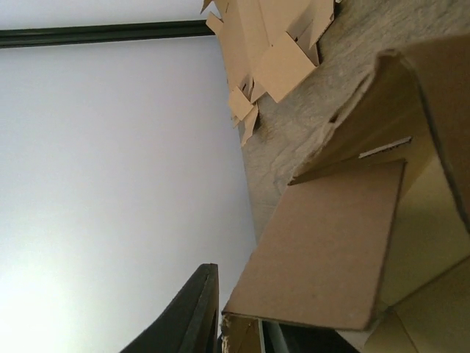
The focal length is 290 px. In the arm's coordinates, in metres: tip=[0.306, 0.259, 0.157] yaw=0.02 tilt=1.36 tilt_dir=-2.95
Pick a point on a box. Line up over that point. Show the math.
Box: pixel (268, 37)
Going straight down, the gripper lands: right of the picture
Gap right in the picture ≈ -0.350 m
Gap up in the picture ≈ 0.017 m
Picture right, in the arm's axes = (cos(yaw), sin(yaw)) = (cos(0.02), sin(0.02)) = (1.000, 0.020)
Picture up, in the arm's axes = (-sin(yaw), cos(yaw)) = (-0.020, 1.000)
Move = gap right × picture right + gap up × picture up = -0.350 × (1.000, 0.020) + 0.017 × (-0.020, 1.000) = (-0.350, 0.010) m
New position = tip + move = (0.306, 0.259) + (-0.350, 0.010) = (-0.044, 0.269) m
Length of the move = √((-0.350)² + 0.010²) = 0.350 m
Lined up to begin with (within 0.02 m)? 0.350 ≥ 0.02, so no
